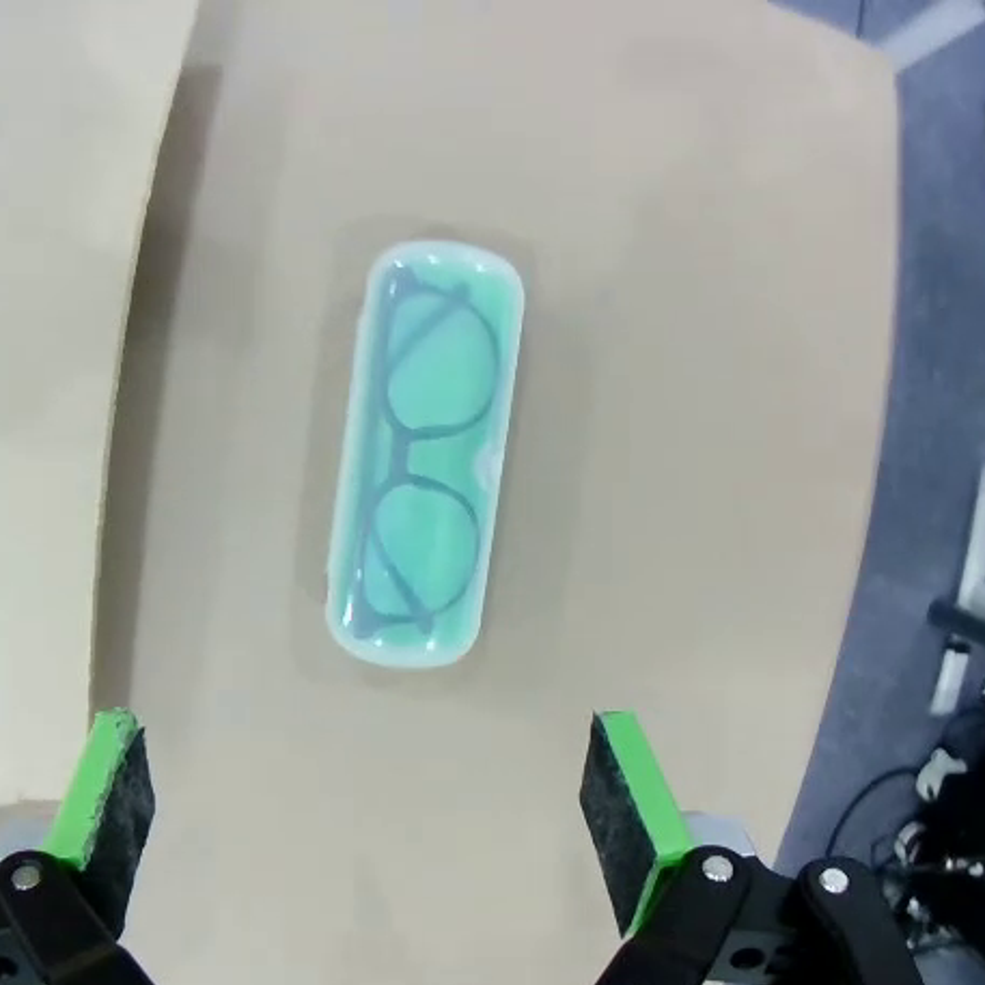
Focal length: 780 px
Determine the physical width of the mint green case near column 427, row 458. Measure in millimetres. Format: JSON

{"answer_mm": 62}

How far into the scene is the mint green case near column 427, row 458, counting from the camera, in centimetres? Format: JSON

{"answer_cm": 29.1}

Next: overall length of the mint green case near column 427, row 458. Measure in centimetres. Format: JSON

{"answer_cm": 17.3}

